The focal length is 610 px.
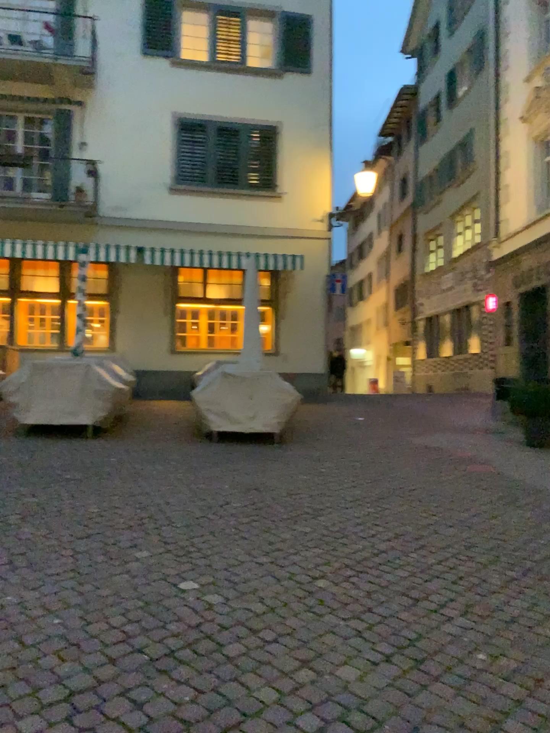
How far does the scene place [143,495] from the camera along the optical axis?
192 inches

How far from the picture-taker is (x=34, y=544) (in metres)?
3.77

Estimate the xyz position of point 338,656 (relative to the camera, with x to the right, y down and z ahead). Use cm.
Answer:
(28, 130, 266)

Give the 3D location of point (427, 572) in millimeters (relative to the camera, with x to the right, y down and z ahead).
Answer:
(912, 1278, 3631)

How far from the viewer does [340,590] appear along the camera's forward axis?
3350mm

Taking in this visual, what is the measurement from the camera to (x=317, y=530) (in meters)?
4.35

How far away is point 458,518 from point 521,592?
1329 millimetres

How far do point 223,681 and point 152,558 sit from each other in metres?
1.34

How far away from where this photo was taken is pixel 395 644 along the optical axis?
2.78 m

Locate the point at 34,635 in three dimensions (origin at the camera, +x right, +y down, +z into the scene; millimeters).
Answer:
(-1059, 1226, 2693)

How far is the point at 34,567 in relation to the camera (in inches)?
135

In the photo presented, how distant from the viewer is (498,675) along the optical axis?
2.56 m

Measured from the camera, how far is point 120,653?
2600mm

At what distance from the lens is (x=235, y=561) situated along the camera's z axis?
3.68 meters
